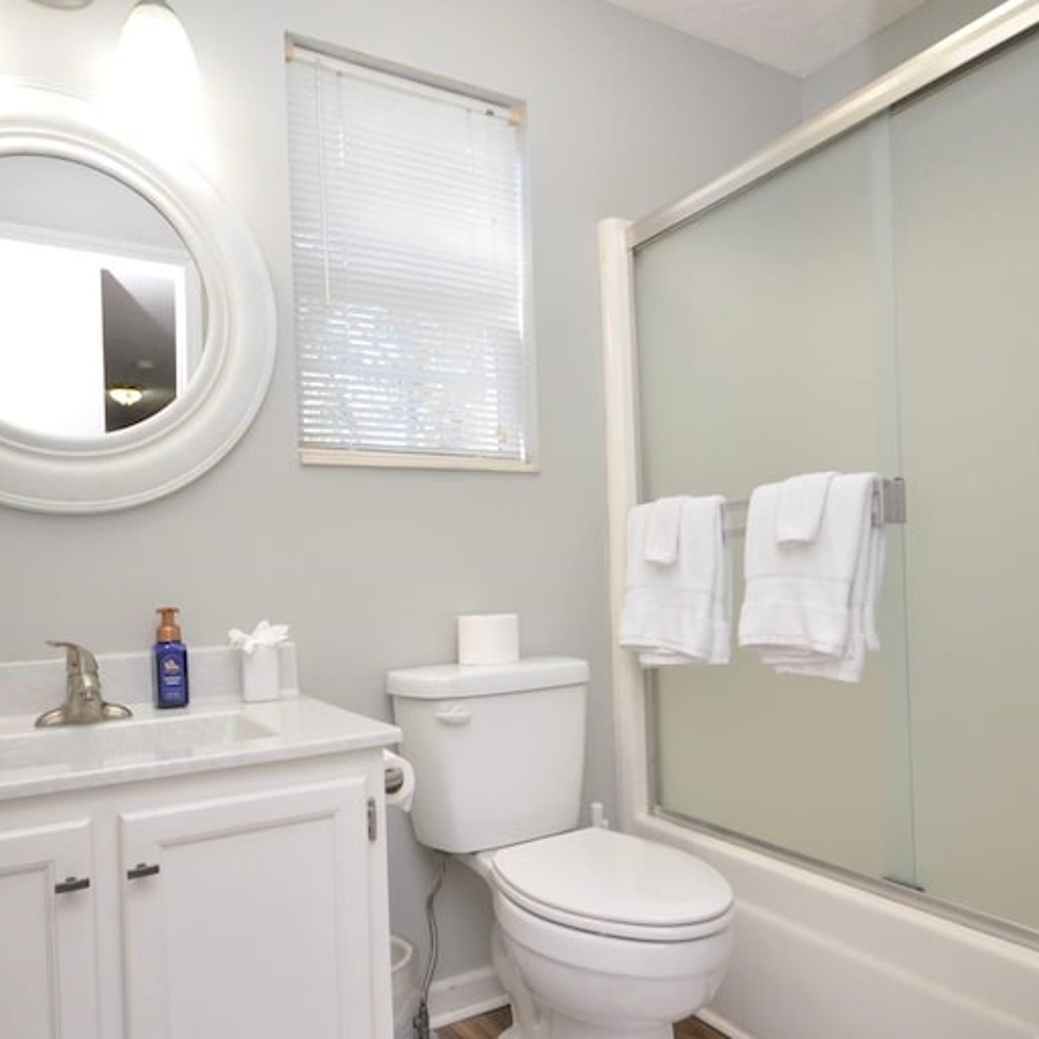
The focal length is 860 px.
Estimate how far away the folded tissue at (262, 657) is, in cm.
166.5
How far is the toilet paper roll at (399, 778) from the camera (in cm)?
144.9
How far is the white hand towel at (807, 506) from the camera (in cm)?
163.9
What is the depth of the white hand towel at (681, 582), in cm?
190.8
